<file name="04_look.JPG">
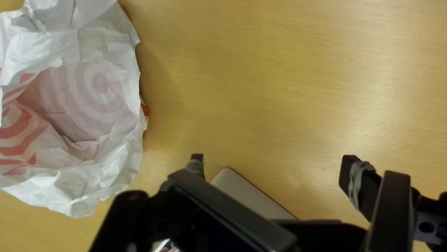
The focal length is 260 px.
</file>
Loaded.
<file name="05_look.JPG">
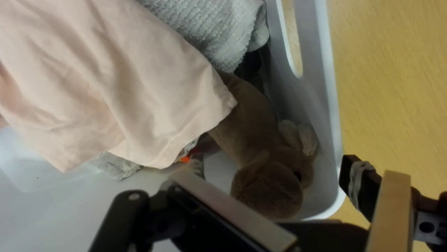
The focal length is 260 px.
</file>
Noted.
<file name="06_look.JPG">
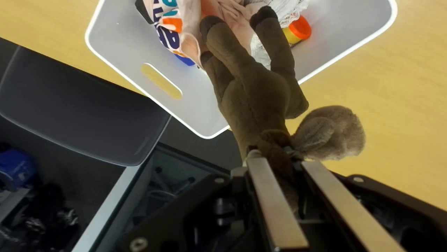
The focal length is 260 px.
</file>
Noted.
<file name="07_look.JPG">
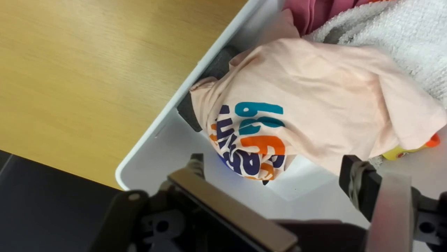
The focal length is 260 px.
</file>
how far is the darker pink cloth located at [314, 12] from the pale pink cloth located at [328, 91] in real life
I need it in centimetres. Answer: Roughly 8.2 centimetres in a straight line.
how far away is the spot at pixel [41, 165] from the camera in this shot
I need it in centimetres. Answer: About 56.9 centimetres.
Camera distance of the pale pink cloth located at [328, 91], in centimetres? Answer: 23.9 centimetres, roughly.
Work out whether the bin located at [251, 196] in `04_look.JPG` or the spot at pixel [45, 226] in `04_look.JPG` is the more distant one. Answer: The spot at pixel [45, 226] in `04_look.JPG` is the more distant one.
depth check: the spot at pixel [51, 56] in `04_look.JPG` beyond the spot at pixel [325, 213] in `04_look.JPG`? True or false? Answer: False.
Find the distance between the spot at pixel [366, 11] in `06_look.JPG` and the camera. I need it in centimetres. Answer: Roughly 33.7 centimetres from the viewpoint.
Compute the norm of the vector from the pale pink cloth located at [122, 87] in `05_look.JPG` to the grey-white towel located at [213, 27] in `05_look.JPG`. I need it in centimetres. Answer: Somewhere around 8.5 centimetres.
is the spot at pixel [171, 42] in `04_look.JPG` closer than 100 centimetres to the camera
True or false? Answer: True.
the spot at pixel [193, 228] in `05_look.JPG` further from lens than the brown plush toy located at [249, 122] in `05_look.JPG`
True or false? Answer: False.
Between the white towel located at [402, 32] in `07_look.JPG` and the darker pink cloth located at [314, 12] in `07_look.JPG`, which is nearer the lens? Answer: Going with the white towel.
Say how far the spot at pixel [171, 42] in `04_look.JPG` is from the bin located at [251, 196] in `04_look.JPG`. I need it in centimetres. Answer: Just about 31.9 centimetres.
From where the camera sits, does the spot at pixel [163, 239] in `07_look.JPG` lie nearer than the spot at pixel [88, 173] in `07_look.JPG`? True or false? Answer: True.
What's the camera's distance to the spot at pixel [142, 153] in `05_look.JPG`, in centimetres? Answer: It's about 23.8 centimetres away.
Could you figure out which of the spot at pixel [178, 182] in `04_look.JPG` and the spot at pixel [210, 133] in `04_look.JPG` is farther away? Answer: Looks like the spot at pixel [210, 133] in `04_look.JPG`.
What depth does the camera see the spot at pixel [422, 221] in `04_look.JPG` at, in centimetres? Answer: Roughly 8.8 centimetres.
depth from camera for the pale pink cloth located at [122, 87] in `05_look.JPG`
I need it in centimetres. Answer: About 19.6 centimetres from the camera.
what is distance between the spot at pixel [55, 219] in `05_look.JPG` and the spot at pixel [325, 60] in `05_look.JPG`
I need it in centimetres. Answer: My estimate is 31.6 centimetres.
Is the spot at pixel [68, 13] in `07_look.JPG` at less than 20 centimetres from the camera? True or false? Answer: False.
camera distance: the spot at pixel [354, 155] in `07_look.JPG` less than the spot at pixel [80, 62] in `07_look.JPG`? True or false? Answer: True.
